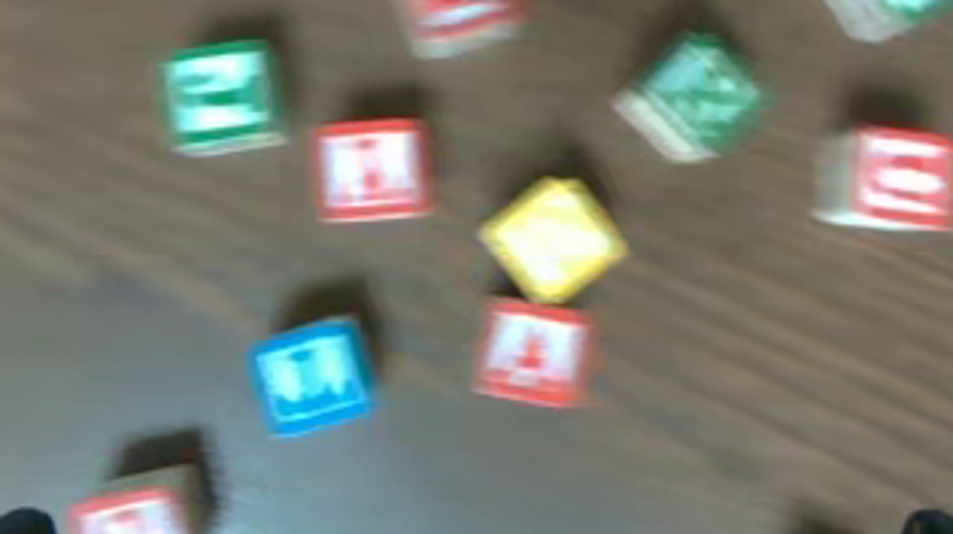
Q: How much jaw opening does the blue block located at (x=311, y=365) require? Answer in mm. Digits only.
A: 36
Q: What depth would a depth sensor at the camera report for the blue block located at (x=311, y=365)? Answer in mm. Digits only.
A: 308
